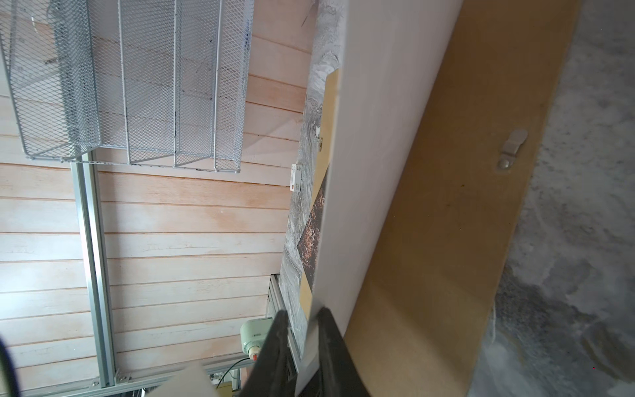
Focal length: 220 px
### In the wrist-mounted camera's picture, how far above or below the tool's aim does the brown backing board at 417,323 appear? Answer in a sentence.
Shift 90 mm down to line up.

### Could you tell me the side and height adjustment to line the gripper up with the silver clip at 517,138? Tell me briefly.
129 mm right and 57 mm up.

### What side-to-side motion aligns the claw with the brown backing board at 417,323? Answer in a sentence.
It's 101 mm right.

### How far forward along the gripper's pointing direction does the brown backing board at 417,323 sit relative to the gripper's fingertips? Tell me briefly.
Roughly 61 mm.

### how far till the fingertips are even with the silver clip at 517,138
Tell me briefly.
About 68 mm along the axis.

